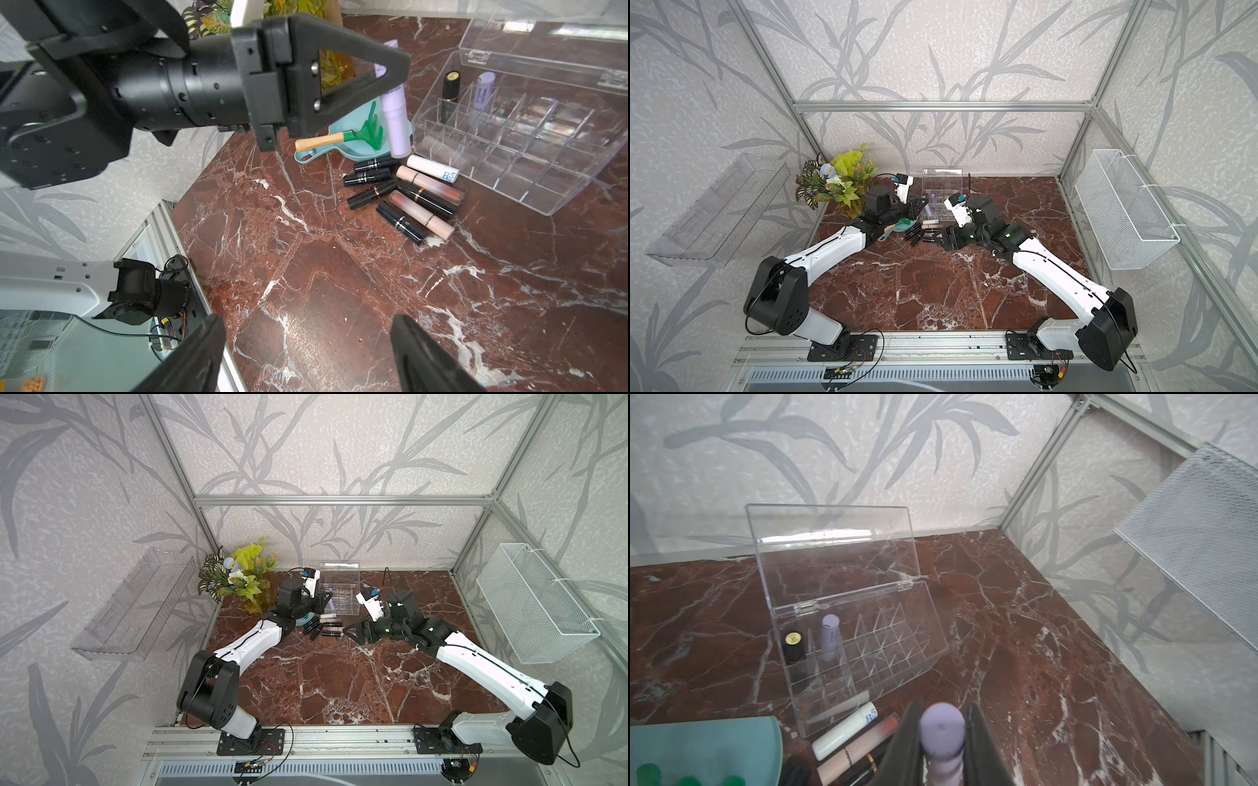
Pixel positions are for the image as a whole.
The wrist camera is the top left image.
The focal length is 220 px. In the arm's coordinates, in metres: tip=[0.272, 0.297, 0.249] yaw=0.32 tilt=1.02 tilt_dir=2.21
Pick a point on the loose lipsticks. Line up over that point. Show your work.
Loose lipsticks: pixel (410, 193)
Where the gripper would land: (391, 323)
Offset right in the image ~ 0.055 m
Offset up in the image ~ 0.157 m
Image right, in the arm's axes = (cos(yaw), sin(yaw)) = (cos(0.32), sin(0.32)) = (0.949, 0.315)
Image up, in the arm's axes = (-sin(yaw), cos(yaw)) = (-0.315, 0.949)
Move = offset right * image right + offset up * image up = 0.055 * (0.949, 0.315) + 0.157 * (-0.315, 0.949) = (0.003, 0.166) m
Goal = tip + move = (0.272, 0.297) + (0.003, 0.166) = (0.275, 0.463) m
Distance to move = sqrt(0.003**2 + 0.166**2) = 0.166 m
Lined up before the move (within 0.02 m)? 0.166 >= 0.02, so no
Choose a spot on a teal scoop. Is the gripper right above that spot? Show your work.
Teal scoop: pixel (342, 147)
Where the gripper would land: (391, 323)
Offset right in the image ~ -0.042 m
Offset up in the image ~ 0.269 m
Image right, in the arm's axes = (cos(yaw), sin(yaw)) = (cos(0.32), sin(0.32)) = (0.949, 0.315)
Image up, in the arm's axes = (-sin(yaw), cos(yaw)) = (-0.315, 0.949)
Move = offset right * image right + offset up * image up = -0.042 * (0.949, 0.315) + 0.269 * (-0.315, 0.949) = (-0.125, 0.242) m
Goal = tip + move = (0.272, 0.297) + (-0.125, 0.242) = (0.147, 0.539) m
Distance to move = sqrt((-0.125)**2 + 0.242**2) = 0.272 m
Lined up (within 0.02 m)? 0.272 >= 0.02, so no
